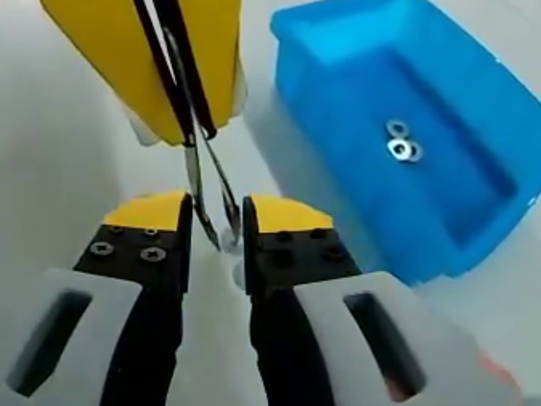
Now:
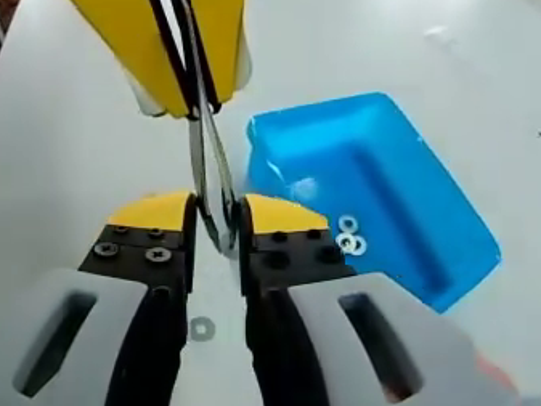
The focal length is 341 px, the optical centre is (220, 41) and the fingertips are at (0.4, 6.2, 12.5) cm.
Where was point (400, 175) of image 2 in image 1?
[444, 73]
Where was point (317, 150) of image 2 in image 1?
[351, 52]
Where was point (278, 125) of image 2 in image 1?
[306, 20]
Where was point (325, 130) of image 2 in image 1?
[357, 28]
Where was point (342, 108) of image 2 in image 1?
[373, 2]
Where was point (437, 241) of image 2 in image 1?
[495, 141]
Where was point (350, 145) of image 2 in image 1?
[386, 49]
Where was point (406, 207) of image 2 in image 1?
[456, 108]
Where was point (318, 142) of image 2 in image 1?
[351, 42]
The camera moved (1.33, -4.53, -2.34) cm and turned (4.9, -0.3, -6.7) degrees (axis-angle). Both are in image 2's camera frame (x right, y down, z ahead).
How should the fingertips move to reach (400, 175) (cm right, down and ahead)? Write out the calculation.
Same point in image 1: (444, 73)
Lens distortion: too large to triangulate
Depth by eye ≈ 21.8 cm
Right of the camera ≈ 13.7 cm
Down from the camera ≈ 10.2 cm
From the fingertips = (right, down, depth) - fingertips = (13.7, 10.2, 21.8) - (0.4, 6.2, 12.5) = (13.3, 4.0, 9.3) cm
Between the fingers? no
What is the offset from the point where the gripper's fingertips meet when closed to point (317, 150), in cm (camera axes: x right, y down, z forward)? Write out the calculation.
Same point in image 1: (351, 52)
Lens distortion: too large to triangulate
Depth by eye ≈ 25.1 cm
Right of the camera ≈ 7.6 cm
Down from the camera ≈ 8.5 cm
From the fingertips = (right, down, depth) - fingertips = (7.6, 8.5, 25.1) - (0.4, 6.2, 12.5) = (7.2, 2.3, 12.6) cm
Between the fingers? no
